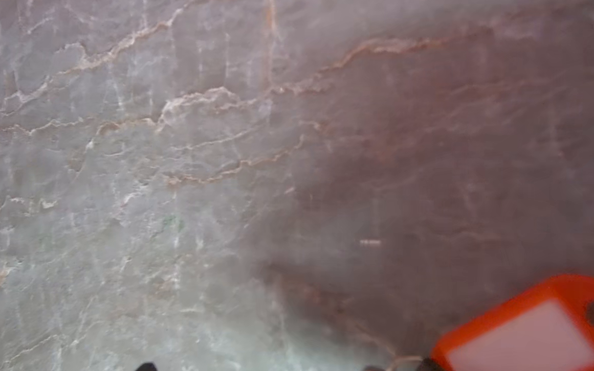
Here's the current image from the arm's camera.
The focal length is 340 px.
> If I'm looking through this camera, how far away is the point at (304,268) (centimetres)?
about 11.8 cm
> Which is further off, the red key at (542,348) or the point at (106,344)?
the point at (106,344)
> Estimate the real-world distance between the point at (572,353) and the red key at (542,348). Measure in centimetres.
about 0.6 cm
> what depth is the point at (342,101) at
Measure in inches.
about 4.6 in
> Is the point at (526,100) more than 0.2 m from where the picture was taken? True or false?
false
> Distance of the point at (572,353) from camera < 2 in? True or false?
false
